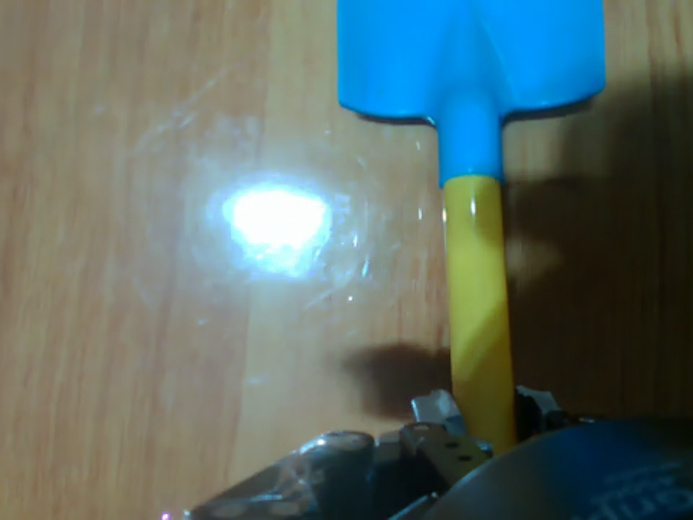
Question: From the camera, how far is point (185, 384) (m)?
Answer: About 0.286m from the camera.

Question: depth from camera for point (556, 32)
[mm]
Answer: That's 239mm.

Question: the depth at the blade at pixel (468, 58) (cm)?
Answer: About 23.5cm from the camera.

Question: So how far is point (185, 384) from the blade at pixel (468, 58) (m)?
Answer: Looks like 0.178m.

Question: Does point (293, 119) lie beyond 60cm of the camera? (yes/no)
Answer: no

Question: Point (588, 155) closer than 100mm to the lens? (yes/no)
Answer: no

